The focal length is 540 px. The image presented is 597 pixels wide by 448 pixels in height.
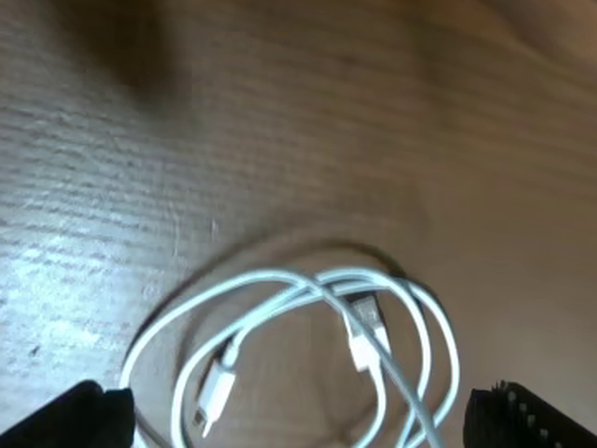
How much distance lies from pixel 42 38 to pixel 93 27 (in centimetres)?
1.2

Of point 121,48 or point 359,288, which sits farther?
point 359,288

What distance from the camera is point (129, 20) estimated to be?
5.06 inches

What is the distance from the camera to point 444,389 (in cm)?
21.2

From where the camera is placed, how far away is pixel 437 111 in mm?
160

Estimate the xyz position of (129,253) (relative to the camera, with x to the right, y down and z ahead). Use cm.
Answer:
(-4.8, 0.9, 15.4)

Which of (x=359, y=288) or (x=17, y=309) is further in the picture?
(x=359, y=288)

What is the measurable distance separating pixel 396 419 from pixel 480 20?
149mm

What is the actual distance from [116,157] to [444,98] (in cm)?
9.4

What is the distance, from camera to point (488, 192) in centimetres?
17.7

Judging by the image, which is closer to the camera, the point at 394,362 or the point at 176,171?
the point at 176,171

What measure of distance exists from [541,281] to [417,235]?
6.0 centimetres

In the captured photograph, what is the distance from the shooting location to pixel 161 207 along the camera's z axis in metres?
0.151

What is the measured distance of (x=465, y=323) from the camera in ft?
0.655

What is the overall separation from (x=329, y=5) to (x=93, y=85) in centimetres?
6.3

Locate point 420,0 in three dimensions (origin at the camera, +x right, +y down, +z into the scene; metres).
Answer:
(0.033, -0.060, 0.144)

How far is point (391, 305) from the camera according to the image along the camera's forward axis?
18.7 cm

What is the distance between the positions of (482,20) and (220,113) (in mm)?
78

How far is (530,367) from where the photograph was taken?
0.220 meters

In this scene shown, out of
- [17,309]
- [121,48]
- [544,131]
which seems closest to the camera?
[121,48]

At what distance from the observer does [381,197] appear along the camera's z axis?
16.7cm

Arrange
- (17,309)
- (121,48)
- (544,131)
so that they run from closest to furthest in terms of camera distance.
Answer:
1. (121,48)
2. (17,309)
3. (544,131)

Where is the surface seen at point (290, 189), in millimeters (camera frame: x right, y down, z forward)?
(-2, -10, 158)
